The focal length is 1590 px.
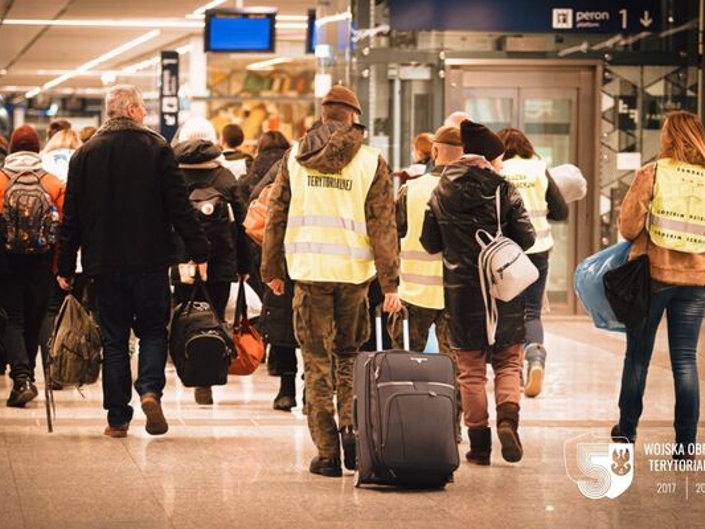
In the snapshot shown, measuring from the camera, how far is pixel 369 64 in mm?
16206

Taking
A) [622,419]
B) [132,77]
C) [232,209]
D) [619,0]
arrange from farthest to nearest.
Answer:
[132,77], [619,0], [232,209], [622,419]

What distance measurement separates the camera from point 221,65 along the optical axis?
93.0 feet

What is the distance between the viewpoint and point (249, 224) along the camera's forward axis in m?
9.29

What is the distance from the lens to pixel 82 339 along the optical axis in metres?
8.75

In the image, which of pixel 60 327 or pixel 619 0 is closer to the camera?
pixel 60 327

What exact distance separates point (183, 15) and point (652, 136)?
444 inches

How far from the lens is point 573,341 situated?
14424mm

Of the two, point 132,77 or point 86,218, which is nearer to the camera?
point 86,218

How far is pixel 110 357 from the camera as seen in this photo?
867cm

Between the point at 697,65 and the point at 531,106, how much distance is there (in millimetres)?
1862

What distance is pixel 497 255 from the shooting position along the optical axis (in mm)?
7618

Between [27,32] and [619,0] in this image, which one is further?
[27,32]

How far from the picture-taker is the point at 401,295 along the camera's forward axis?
8.69 m

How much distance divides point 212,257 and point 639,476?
3.30 meters

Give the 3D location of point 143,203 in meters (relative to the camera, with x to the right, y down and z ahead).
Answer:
(-1.13, -0.33, 8.57)

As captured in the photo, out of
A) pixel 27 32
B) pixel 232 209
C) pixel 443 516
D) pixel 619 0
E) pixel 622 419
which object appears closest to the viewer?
pixel 443 516

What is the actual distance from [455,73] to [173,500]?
10014 mm

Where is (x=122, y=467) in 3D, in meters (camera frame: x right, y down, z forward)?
(-1.14, 1.00, 7.83)

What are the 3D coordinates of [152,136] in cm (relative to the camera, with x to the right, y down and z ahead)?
(-109, -70, 866)

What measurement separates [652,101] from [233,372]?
343 inches

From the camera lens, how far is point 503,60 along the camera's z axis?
16.5m

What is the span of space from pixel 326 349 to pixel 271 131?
4079 millimetres
